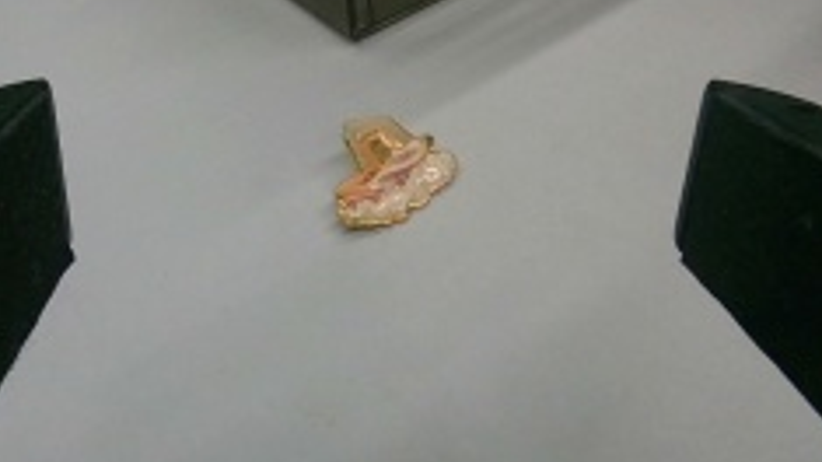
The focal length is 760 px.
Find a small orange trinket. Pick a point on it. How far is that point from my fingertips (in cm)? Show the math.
Where the fingertips would meet: at (389, 168), depth: about 11.2 cm
Small orange trinket: at (390, 176), depth: about 21.2 cm
Forward = object depth - fingertip depth = 21.2 - 11.2 = 10.0 cm
Right of the fingertips: about 0.9 cm
Down from the fingertips: about 0.4 cm
Total distance = sqrt(forward^2 + right^2 + down^2) = sqrt(10.0^2 + 0.9^2 + 0.4^2) = 10.0 cm
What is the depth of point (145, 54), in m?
0.284
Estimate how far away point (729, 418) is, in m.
0.158
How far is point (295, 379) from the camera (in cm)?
17.8
